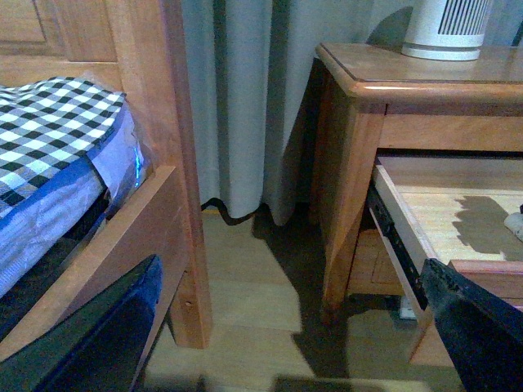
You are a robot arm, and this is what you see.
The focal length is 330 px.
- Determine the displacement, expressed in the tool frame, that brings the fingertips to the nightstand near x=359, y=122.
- The hand-frame displacement from the fingertips to the nightstand near x=359, y=122 is 11.9 cm right, 5.3 cm down and 33.4 cm forward.
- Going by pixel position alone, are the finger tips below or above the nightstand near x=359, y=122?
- The finger tips appear below the nightstand near x=359, y=122 in the camera image.
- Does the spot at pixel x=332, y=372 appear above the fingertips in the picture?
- No.
